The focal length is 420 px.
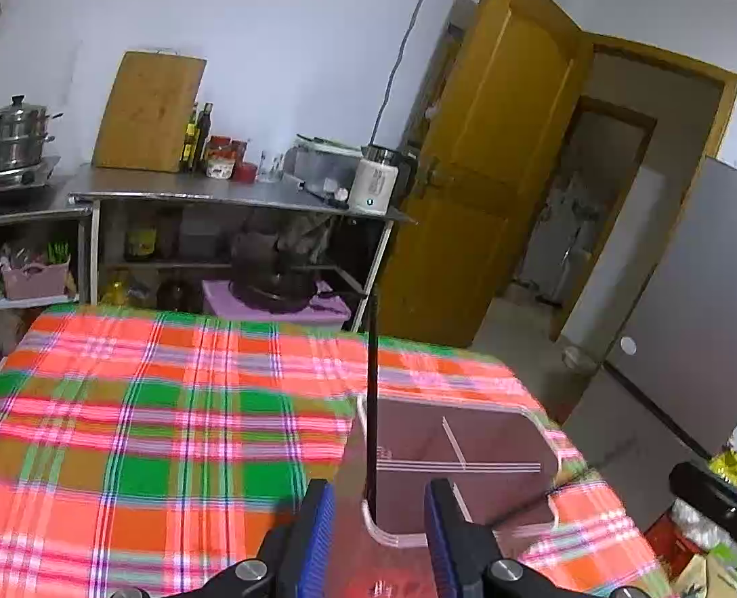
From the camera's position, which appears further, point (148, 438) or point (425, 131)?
point (425, 131)

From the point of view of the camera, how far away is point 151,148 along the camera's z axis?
1.279 metres

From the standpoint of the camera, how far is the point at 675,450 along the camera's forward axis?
92.3cm

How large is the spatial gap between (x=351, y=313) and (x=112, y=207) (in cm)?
101.5

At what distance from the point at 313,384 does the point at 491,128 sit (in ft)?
5.134

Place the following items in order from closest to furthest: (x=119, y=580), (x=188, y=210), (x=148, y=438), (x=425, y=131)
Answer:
(x=119, y=580) < (x=148, y=438) < (x=188, y=210) < (x=425, y=131)

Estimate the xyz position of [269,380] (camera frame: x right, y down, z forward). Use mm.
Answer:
(-118, 94, 476)

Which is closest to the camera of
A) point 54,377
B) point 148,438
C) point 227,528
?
point 227,528

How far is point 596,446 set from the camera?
45.16 inches

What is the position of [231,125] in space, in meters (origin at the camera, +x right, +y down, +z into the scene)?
(-0.521, -0.692, 1.458)

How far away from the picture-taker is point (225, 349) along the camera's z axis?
0.514 m

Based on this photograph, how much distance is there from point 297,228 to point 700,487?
1652 millimetres

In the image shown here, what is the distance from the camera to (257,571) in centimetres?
6.9

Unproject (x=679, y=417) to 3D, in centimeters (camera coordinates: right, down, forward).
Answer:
(91.7, 30.1, 94.0)

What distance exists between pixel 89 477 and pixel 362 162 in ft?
4.368

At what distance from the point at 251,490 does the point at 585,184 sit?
3983 mm

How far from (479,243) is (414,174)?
654 millimetres

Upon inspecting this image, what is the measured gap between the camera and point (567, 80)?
5.657 ft

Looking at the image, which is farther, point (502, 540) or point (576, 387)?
point (576, 387)

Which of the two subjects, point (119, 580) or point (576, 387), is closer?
point (119, 580)

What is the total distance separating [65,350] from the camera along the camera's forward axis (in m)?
0.405

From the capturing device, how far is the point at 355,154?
150.1 centimetres

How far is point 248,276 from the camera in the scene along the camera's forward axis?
1.523 meters
